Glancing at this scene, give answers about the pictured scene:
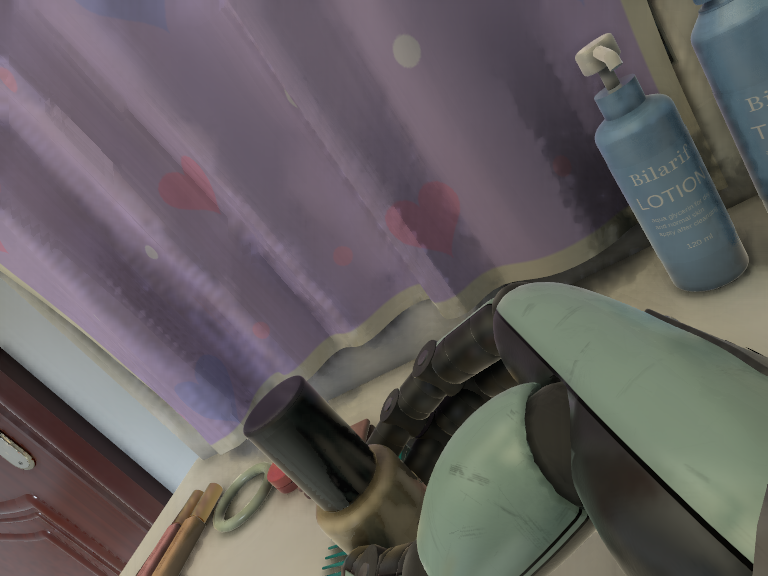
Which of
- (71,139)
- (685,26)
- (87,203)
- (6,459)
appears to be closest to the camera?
(685,26)

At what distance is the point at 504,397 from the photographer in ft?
0.302

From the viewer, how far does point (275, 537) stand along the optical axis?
36.8 centimetres

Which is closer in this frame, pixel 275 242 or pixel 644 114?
pixel 644 114

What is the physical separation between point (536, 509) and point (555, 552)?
0.011 m

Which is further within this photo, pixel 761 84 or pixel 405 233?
pixel 405 233

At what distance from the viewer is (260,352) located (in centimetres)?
47.6

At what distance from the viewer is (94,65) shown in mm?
363

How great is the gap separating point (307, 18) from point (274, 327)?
0.253 meters

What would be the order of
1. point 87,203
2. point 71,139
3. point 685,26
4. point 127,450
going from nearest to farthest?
point 685,26 → point 71,139 → point 87,203 → point 127,450

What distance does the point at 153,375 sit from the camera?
470 mm

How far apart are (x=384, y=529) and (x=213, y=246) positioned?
0.320 m

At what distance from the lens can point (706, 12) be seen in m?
0.228

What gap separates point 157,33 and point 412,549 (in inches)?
14.96

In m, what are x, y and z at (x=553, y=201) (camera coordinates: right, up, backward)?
(0.114, 0.058, -0.316)

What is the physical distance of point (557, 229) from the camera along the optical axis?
321mm

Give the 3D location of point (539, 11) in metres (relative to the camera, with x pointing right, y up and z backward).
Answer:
(0.098, 0.174, -0.296)

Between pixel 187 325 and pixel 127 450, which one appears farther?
pixel 127 450

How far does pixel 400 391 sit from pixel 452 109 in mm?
197

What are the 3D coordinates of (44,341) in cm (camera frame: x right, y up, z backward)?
(-46.3, -7.3, -64.2)

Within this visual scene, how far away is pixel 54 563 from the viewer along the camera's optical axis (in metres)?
0.935

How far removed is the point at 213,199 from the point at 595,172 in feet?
0.997

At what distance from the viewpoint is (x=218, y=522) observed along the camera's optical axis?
1.389 ft
